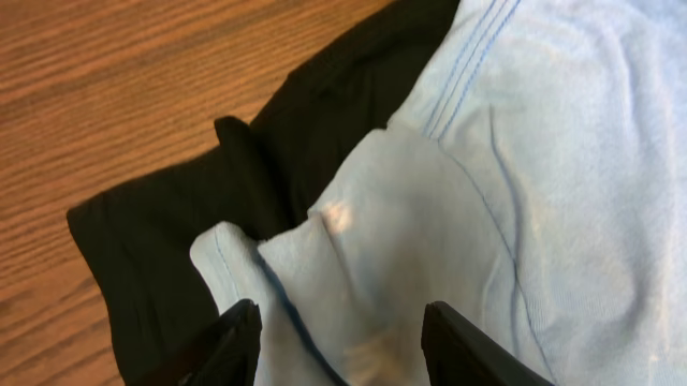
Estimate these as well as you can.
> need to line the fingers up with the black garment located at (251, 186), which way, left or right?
left
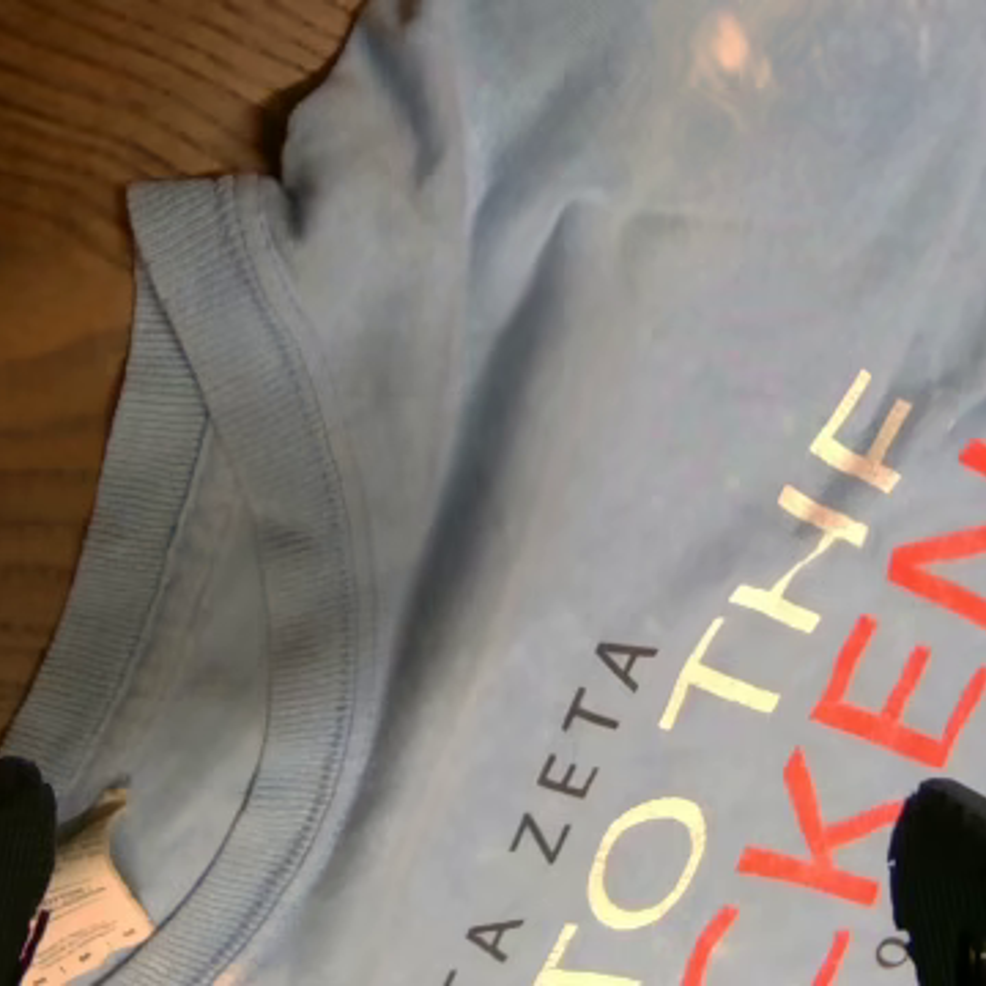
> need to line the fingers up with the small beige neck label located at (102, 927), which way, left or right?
left
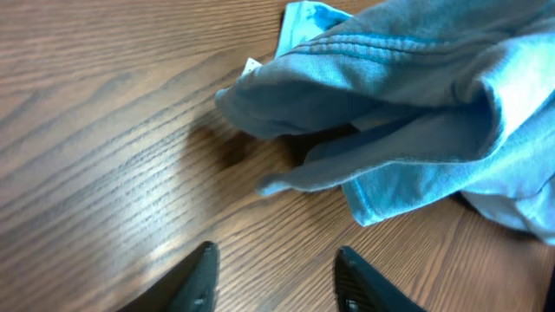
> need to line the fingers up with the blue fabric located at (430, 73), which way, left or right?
right
